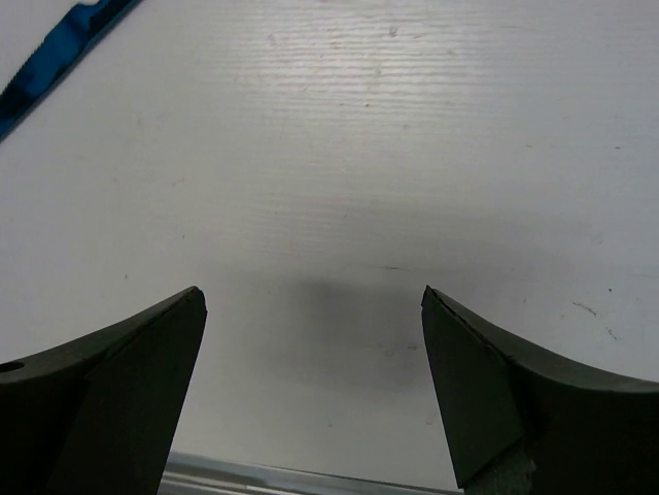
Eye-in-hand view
[INFO] the blue knife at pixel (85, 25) distance from fingertips: 21 centimetres.
